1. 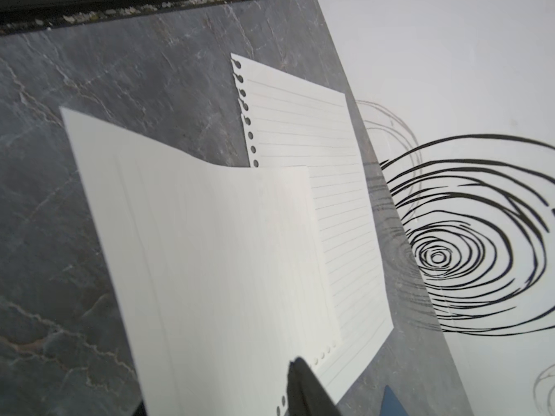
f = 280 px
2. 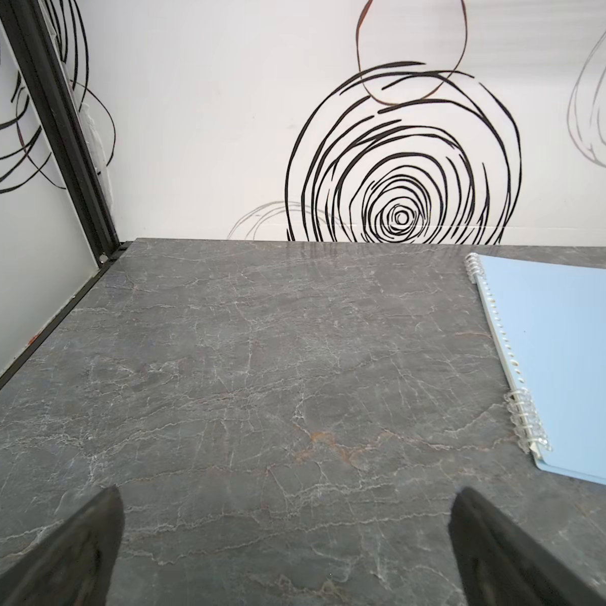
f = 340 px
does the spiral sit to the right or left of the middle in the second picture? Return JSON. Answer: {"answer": "right"}
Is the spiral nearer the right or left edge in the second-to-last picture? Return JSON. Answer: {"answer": "right"}
